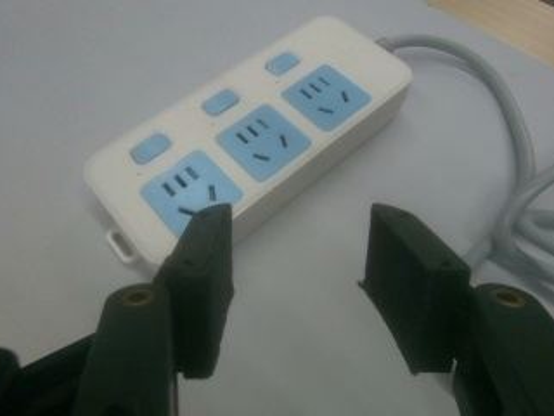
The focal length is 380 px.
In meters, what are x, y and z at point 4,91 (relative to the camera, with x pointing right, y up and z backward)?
(-0.171, 0.073, -0.229)

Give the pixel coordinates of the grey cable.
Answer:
(518, 130)

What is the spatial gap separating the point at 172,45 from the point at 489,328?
25.2cm

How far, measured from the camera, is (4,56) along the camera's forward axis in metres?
0.24

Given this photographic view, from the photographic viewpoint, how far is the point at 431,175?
207 millimetres

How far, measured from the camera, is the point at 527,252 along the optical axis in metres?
0.18

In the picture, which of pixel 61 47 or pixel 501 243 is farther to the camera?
pixel 61 47

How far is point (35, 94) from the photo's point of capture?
22.9 centimetres

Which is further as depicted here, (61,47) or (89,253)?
(61,47)

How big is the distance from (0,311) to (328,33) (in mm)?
220

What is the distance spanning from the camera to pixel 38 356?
0.529ft

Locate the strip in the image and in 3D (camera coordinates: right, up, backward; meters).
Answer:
[255, 146], at (-0.010, 0.029, -0.177)

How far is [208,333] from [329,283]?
11.3 centimetres

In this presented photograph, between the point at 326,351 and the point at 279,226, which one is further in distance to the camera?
the point at 279,226

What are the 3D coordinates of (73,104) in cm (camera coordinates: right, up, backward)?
(-12.4, 6.3, -22.6)

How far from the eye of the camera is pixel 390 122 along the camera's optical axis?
0.22m

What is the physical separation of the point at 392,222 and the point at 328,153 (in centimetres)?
10.1

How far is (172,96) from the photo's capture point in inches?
9.07

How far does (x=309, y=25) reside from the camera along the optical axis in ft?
0.72
